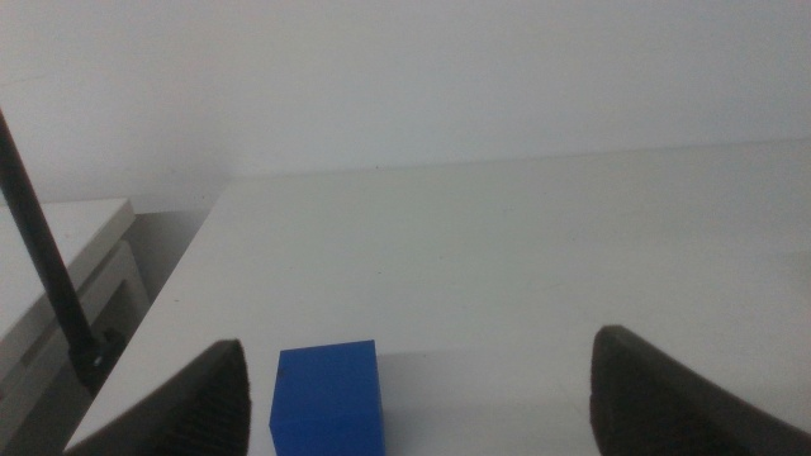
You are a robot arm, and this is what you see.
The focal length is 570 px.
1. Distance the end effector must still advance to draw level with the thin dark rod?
approximately 314 mm
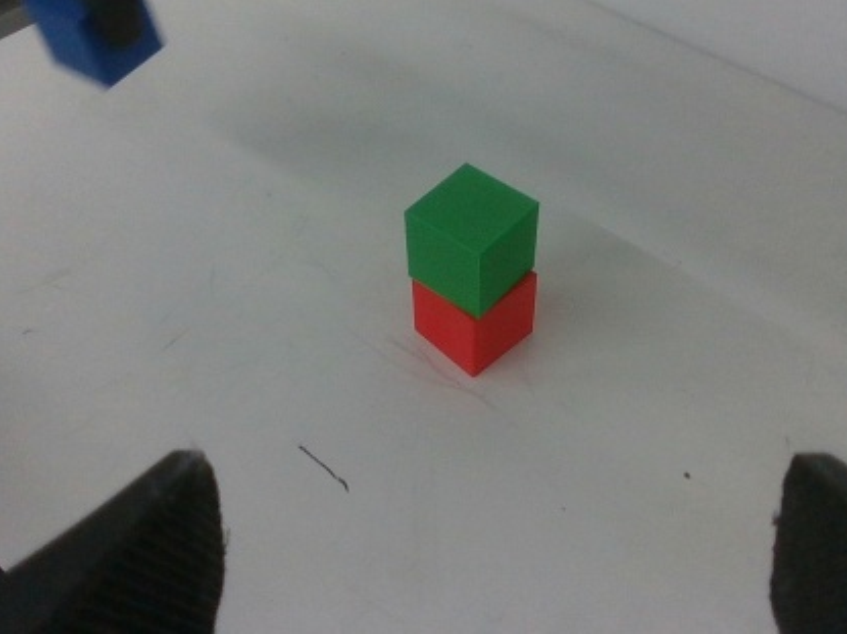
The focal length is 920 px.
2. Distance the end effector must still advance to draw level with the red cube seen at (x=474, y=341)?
approximately 358 mm
